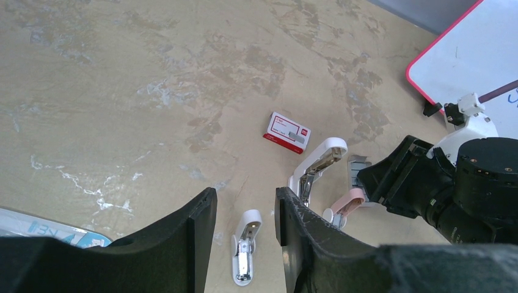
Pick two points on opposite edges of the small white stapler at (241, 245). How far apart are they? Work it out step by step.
Real span ~ 3.2 cm
Edge pixels: (231, 244), (255, 248)
Span in pixels = sqrt((255 - 231)**2 + (248 - 244)**2) = 24 px
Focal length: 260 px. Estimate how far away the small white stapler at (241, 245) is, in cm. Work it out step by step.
Distance = focal length * real span / span in pixels = 260 * 3.2 / 24 = 34.7 cm
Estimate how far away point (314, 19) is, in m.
0.498
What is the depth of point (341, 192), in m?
0.432
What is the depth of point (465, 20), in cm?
44.6
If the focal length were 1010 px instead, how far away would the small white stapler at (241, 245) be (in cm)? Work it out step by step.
Distance = focal length * real span / span in pixels = 1010 * 3.2 / 24 = 134.7 cm
